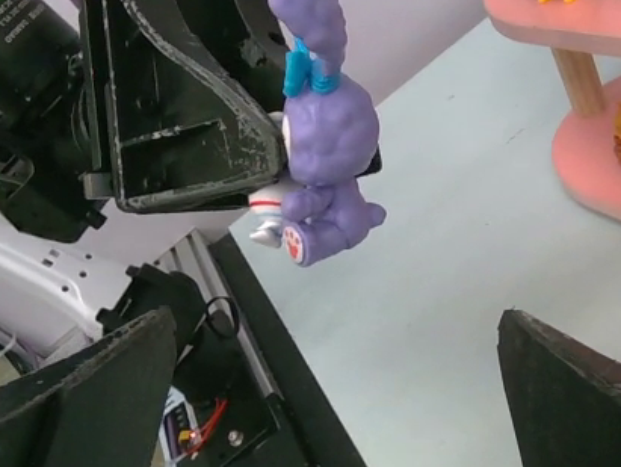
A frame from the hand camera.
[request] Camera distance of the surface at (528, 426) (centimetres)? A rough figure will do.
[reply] 12 cm
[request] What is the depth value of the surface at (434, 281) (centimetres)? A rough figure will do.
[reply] 54 cm
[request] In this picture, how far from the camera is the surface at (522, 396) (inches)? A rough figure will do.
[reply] 5 in
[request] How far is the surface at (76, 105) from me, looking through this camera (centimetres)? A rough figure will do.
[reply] 29 cm
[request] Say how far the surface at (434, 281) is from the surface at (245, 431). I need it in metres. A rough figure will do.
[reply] 0.22 m
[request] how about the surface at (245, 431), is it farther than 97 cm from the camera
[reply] No
